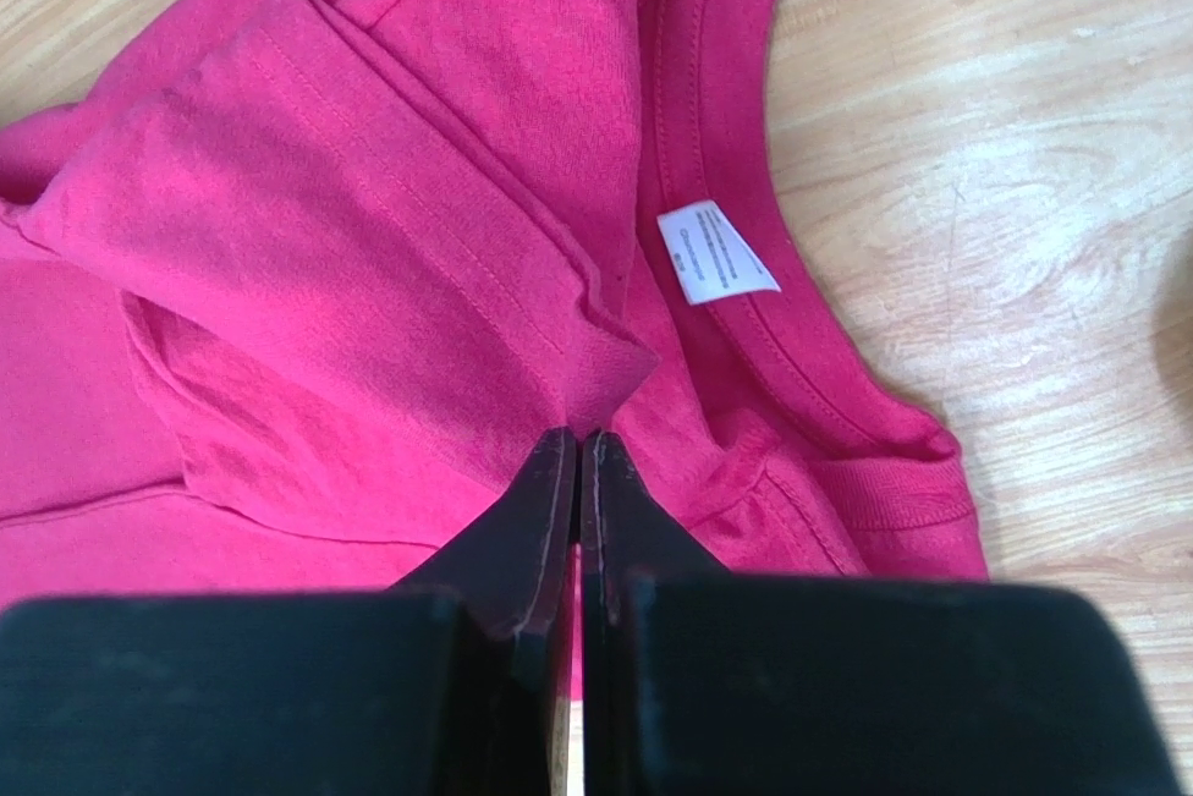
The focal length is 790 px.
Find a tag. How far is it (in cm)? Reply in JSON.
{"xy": [719, 268], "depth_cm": 20.5}
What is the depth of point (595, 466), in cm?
11.8
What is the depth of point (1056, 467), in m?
0.20
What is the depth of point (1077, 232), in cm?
18.4
